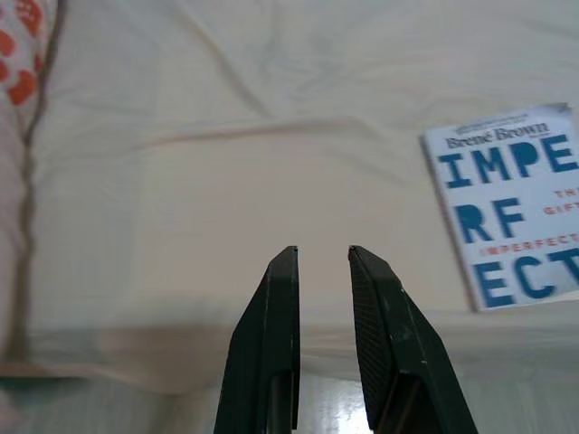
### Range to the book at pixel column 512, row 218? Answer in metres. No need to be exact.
0.24 metres

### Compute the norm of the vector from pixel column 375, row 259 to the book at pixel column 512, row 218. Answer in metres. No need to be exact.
0.19 metres

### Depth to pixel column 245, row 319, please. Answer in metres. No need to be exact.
0.08 metres

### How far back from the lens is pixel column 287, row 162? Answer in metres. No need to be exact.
0.27 metres

